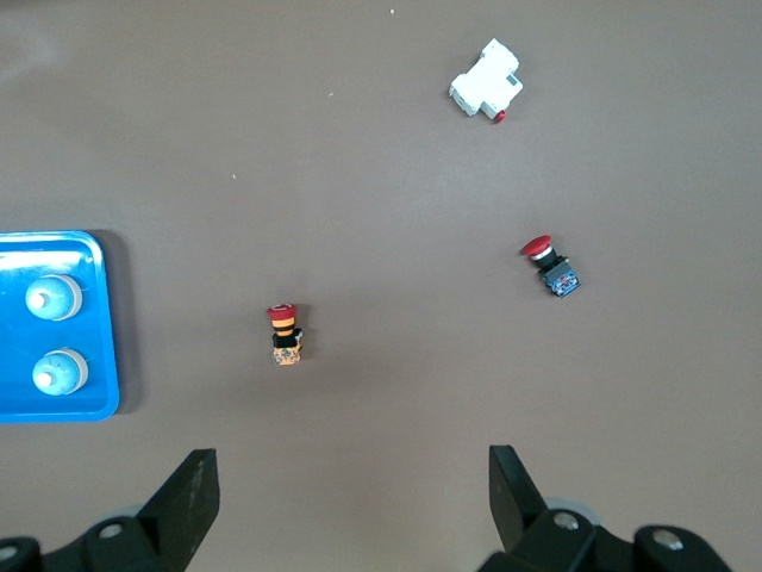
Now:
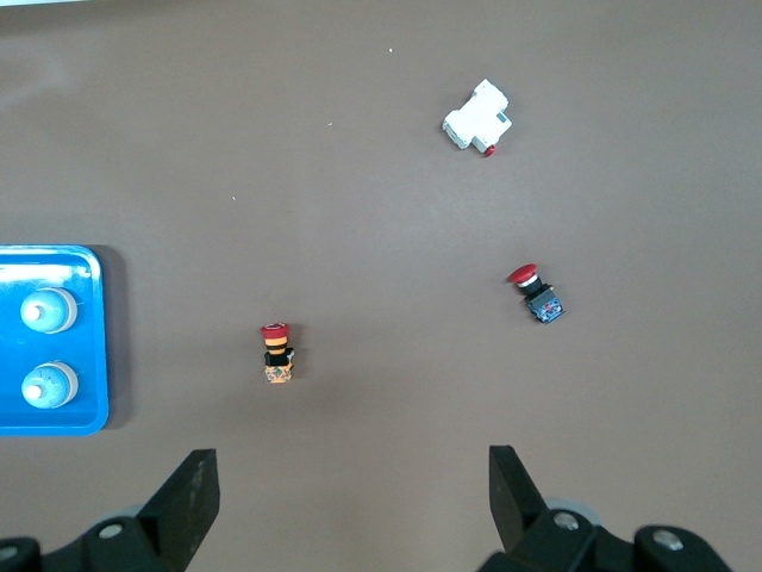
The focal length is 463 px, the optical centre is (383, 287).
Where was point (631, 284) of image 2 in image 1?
[651, 253]
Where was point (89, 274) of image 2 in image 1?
[92, 259]
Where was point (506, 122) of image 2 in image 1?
[517, 84]
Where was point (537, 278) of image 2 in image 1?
[552, 250]
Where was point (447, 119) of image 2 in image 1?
[453, 84]
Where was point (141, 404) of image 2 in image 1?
[151, 389]
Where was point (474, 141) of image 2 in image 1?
[483, 106]
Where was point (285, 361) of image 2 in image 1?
[293, 342]
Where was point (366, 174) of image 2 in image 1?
[370, 146]
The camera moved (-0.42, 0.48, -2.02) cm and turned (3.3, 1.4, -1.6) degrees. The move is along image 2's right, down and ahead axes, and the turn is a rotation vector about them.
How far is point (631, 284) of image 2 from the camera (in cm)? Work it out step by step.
Same point in image 1: (651, 253)
Lens distortion: small
Without the rotation = (651, 253) rotated by (-3.3, -1.4, 1.6) degrees = (636, 287)
Shift in x = 636 − 631 = 5 px, too small to triangulate
Depth ≈ 63.6 cm
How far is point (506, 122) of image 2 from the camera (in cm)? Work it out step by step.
Same point in image 1: (517, 84)
Lens distortion: small
Without the rotation = (517, 84) rotated by (-3.3, -1.4, 1.6) degrees = (507, 120)
Shift in y = 120 − 122 = -2 px, too small to triangulate
Depth ≈ 59.0 cm
